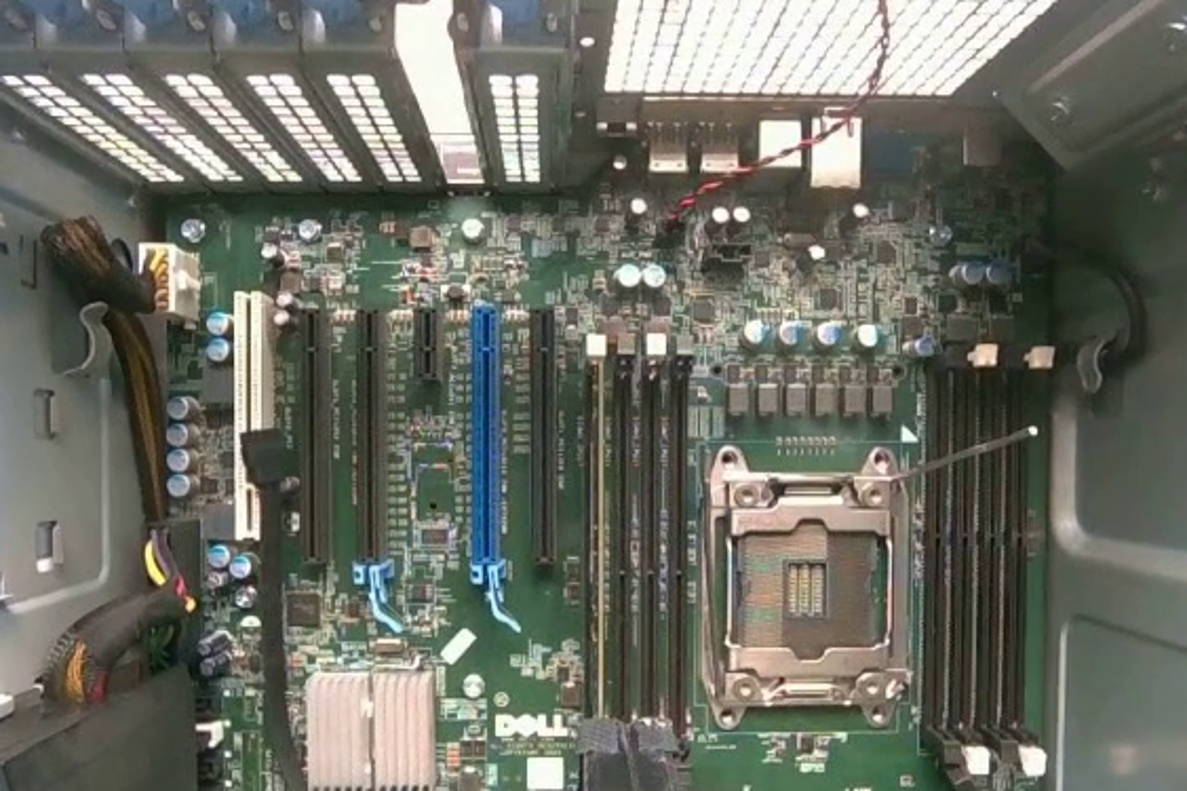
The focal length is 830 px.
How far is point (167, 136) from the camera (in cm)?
24.4
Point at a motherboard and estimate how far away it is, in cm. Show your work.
Pixel: (610, 437)
Edge pixels: (200, 521), (1047, 488)
Size in the image = √((1047 - 200)² + (521 - 488)²) = 848 px
Physical size ≈ 31.2 cm
Depth = focal length · physical size / size in the image = 830 · 31.2 / 848 = 30.5 cm
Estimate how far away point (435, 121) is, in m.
0.24
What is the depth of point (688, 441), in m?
0.30
